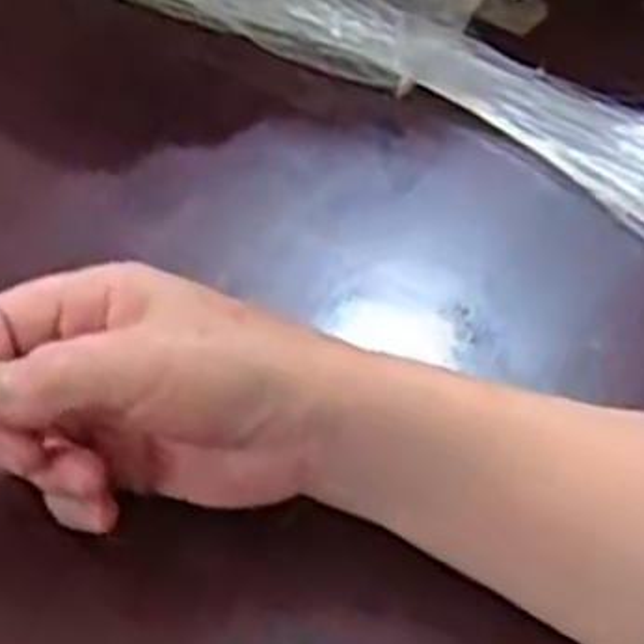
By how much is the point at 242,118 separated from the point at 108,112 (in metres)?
0.06

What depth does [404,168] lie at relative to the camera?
1.878 ft

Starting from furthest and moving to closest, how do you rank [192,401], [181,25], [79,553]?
[181,25]
[79,553]
[192,401]

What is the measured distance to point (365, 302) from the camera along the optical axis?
1.968 feet

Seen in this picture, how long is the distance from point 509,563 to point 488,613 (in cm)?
2.2

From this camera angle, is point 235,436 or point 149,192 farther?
point 149,192

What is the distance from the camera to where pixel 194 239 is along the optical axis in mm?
604

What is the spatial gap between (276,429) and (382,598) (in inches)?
2.83

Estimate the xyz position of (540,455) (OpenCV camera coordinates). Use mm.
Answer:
(66, 41, 420)

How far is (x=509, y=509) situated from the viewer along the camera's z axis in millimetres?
419

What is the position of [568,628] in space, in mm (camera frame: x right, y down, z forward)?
(76, 94, 425)

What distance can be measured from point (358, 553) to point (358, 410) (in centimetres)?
5.6

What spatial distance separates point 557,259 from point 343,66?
126 millimetres

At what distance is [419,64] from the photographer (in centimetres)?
58.7

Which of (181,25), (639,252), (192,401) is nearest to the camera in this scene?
(192,401)

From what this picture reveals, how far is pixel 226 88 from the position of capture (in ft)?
1.99

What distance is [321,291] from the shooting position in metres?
0.60

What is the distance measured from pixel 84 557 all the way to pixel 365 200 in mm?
208

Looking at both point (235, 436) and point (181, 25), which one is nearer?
point (235, 436)

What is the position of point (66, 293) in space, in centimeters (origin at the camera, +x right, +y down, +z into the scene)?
(-8.0, -0.9, 42.2)

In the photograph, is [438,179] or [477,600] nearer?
[477,600]

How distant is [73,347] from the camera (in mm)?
400

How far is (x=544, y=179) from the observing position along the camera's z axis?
0.56m
